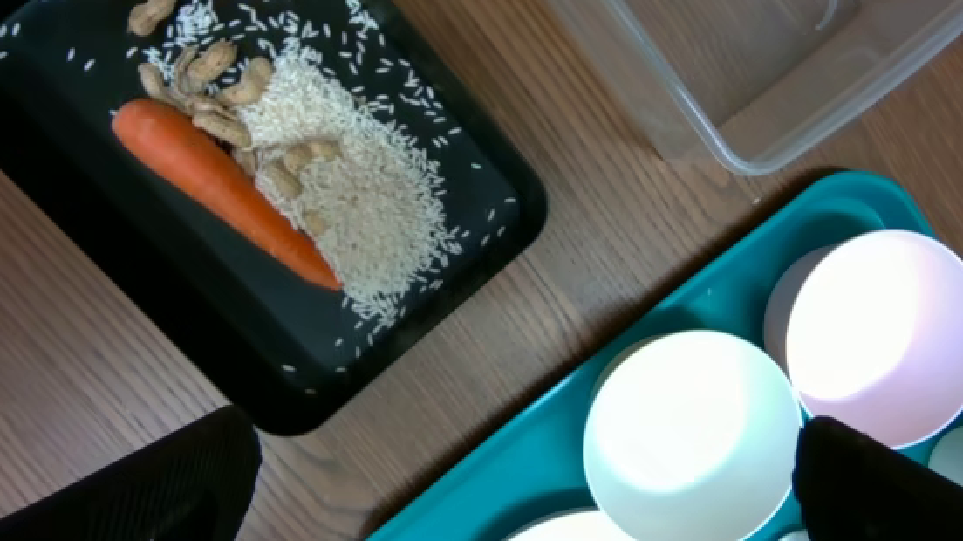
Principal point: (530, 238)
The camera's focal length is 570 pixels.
### What translation, in inches, carries the fingertip point onto the carrot? Express it along the camera axes: x right, y down, z forward.
[-7.0, -3.3, 7.0]

### Work out the vector from the gripper's fingertips to the cup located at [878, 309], giving x, y, z in inches along the camera axes x right, y down, z forward.
[8.1, 0.3, 9.3]

